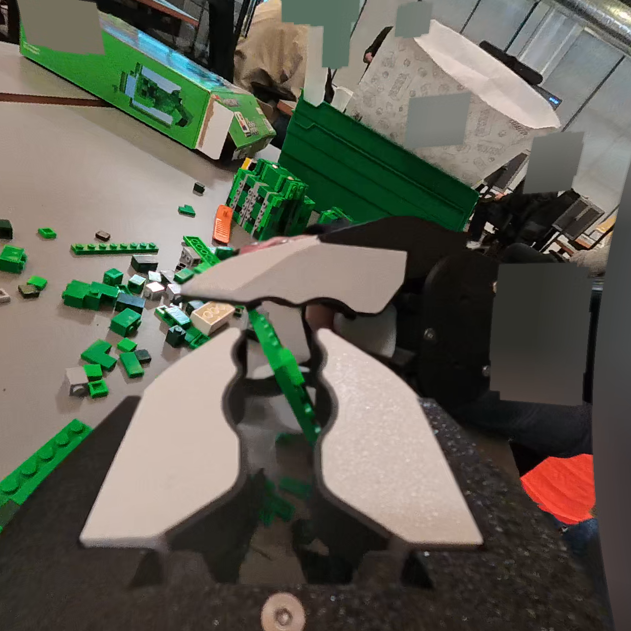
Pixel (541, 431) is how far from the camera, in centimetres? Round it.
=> 30 centimetres.
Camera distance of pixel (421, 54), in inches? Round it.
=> 17 inches.
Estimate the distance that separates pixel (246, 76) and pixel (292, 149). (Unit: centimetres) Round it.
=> 176 centimetres.
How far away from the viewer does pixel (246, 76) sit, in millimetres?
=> 2005 millimetres.
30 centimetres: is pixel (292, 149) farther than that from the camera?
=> Yes.
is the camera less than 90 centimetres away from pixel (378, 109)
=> Yes.
